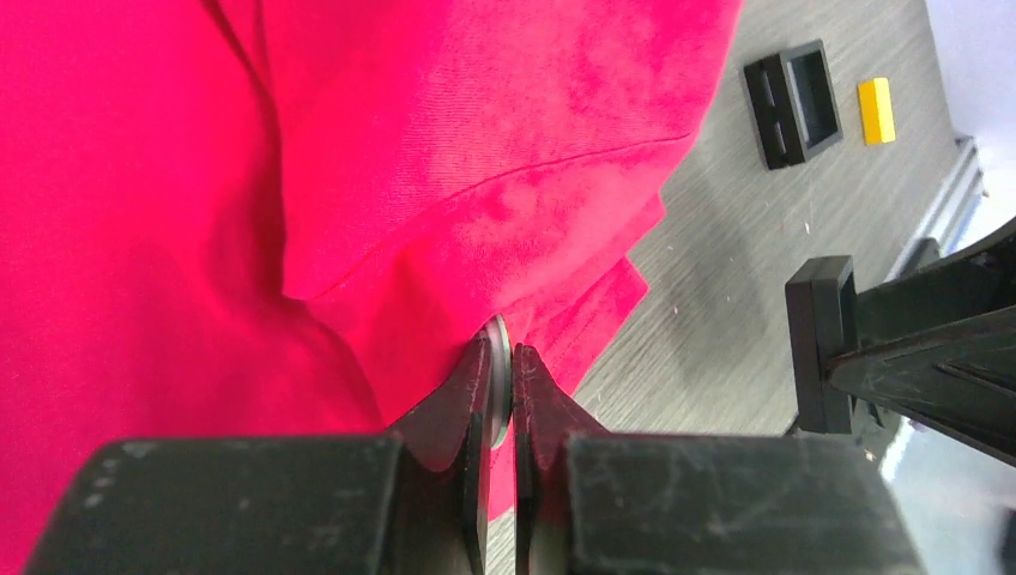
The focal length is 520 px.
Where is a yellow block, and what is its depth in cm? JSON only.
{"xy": [872, 90], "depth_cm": 41.3}
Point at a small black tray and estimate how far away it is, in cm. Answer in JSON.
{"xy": [788, 80], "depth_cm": 31.0}
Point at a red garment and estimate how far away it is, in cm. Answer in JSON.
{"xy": [315, 180], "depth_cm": 11.7}
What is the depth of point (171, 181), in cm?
12.2
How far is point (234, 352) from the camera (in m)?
0.14
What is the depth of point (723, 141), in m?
0.31
